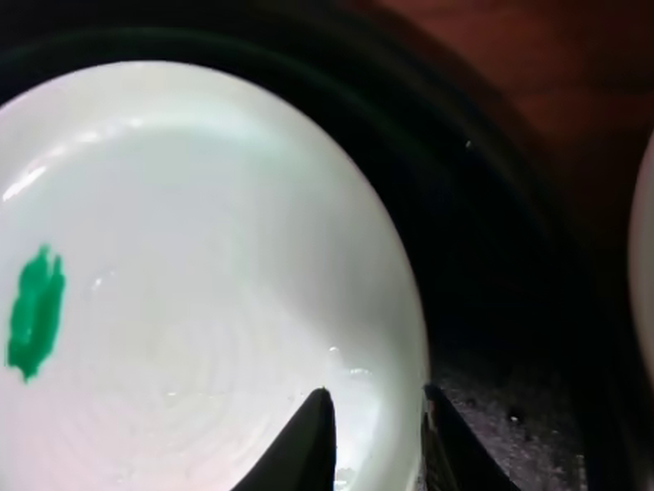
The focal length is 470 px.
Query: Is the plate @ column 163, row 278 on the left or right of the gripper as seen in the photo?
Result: The plate @ column 163, row 278? left.
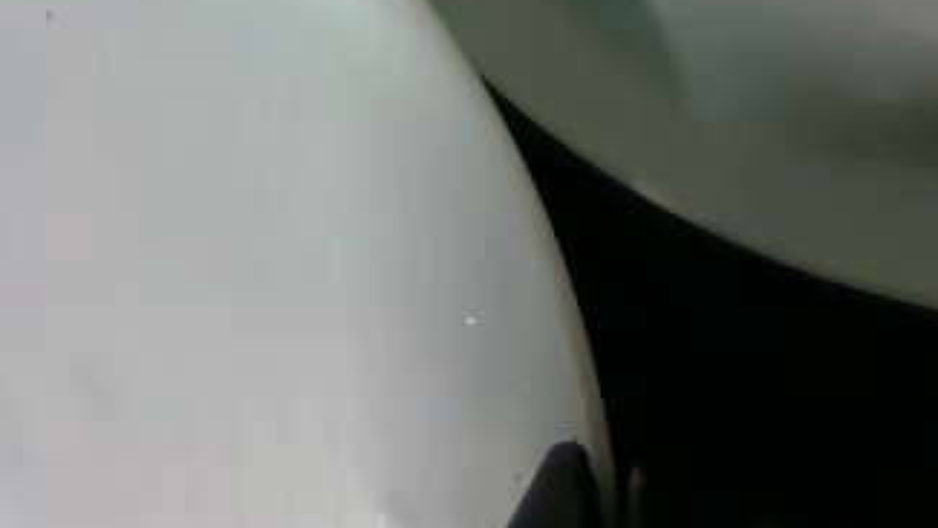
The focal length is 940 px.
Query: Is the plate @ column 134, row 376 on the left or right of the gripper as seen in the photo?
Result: The plate @ column 134, row 376? left.
